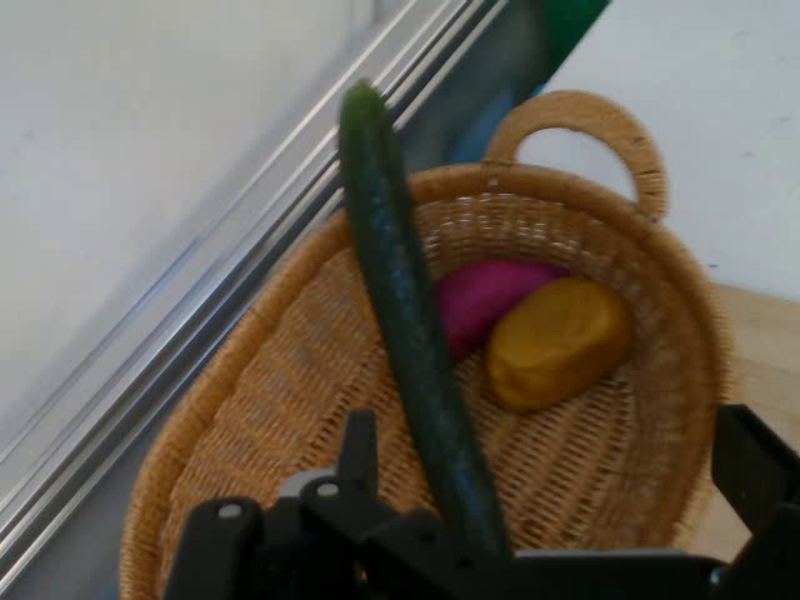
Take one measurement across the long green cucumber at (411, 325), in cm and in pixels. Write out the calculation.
Physical span: about 3.4 cm
Edge pixels: (381, 334), (439, 318)
Apparent span = sqrt((439 - 381)^2 + (334 - 318)^2) = 60 px
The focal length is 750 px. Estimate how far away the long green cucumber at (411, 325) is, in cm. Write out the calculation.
Depth = focal length * physical span / apparent span = 750 * 3.4 / 60 = 42.5 cm
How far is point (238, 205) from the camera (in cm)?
61.7
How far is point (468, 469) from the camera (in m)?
0.396
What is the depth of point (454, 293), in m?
0.456
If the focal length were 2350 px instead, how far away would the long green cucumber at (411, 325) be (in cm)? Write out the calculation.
Depth = focal length * physical span / apparent span = 2350 * 3.4 / 60 = 133.2 cm
